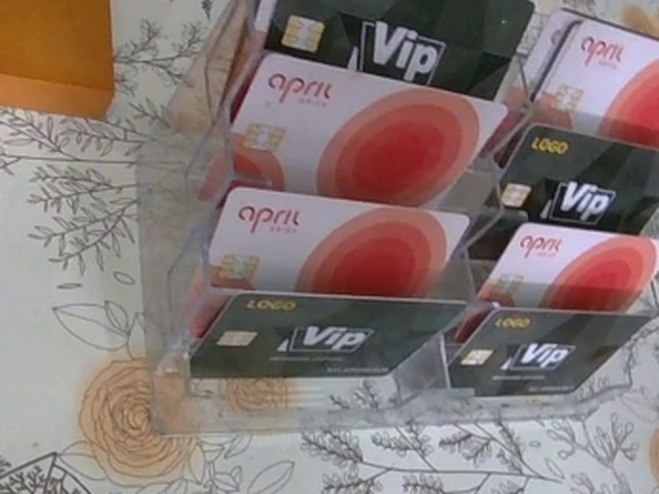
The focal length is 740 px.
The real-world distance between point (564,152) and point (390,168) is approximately 2.6 inches.
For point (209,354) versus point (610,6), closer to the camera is point (209,354).
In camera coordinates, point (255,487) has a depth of 9.6 inches.
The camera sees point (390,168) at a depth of 9.3 inches.
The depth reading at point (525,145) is 9.8 inches.
